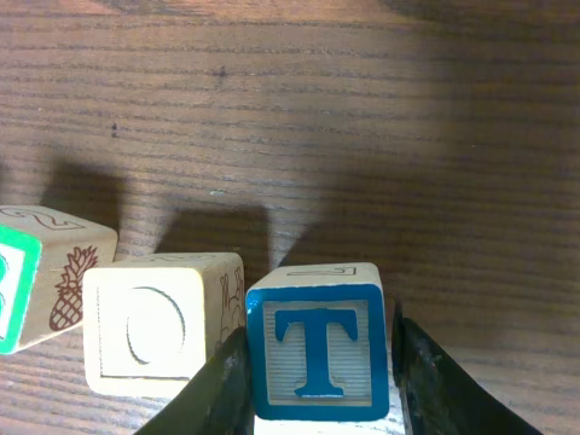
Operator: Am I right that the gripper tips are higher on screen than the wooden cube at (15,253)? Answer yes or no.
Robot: No.
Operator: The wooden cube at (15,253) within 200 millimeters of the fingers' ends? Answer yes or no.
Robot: yes
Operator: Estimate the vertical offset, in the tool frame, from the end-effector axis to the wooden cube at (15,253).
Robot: It's 2.4 centimeters up.
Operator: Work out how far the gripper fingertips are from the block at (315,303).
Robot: 1.9 centimeters, roughly.
